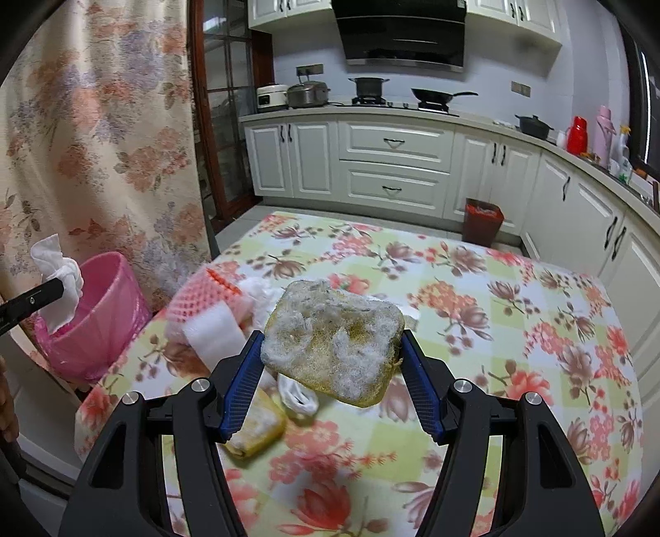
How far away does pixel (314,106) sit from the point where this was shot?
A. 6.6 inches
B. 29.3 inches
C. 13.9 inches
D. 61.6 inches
D
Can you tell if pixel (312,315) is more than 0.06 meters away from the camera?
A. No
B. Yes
B
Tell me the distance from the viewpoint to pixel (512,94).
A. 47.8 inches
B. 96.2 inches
A
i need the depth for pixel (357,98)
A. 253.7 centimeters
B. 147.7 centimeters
B
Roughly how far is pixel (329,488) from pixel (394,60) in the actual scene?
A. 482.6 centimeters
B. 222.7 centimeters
B
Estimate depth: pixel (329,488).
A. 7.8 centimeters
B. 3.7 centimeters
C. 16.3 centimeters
C
